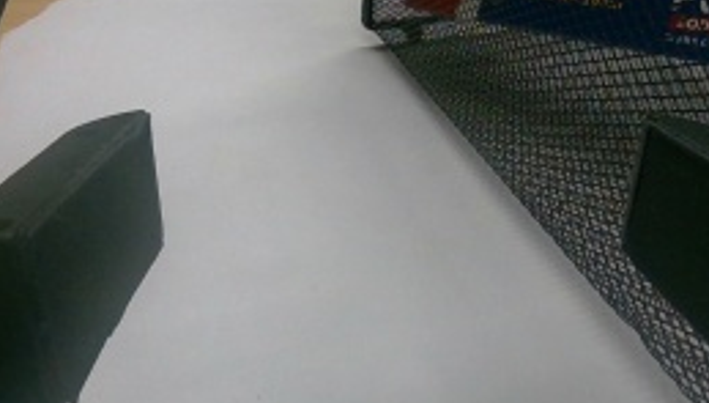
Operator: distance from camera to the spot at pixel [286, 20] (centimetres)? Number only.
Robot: 35.9
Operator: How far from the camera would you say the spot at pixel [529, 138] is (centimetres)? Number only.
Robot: 25.8
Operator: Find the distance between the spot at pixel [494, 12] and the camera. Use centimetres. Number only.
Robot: 25.8
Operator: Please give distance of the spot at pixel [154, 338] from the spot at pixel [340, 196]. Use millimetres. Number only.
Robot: 88
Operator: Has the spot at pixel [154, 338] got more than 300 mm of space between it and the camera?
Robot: No.
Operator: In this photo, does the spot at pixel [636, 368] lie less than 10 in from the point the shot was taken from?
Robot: Yes.
